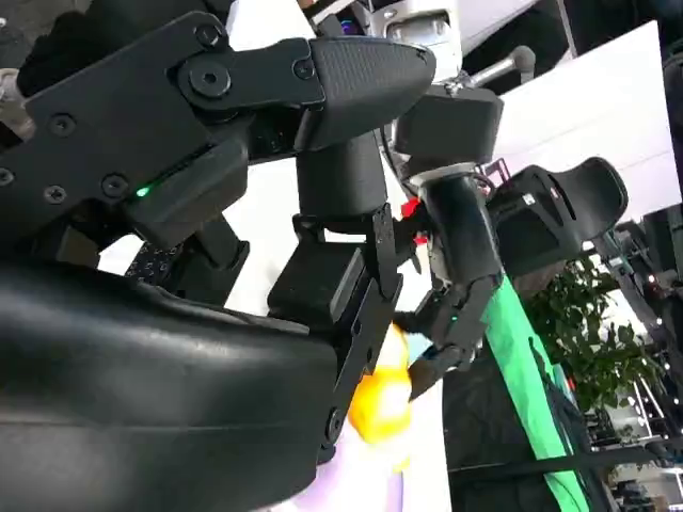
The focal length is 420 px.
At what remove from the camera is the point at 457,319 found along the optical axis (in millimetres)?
252

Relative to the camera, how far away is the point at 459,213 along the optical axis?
24.6 centimetres
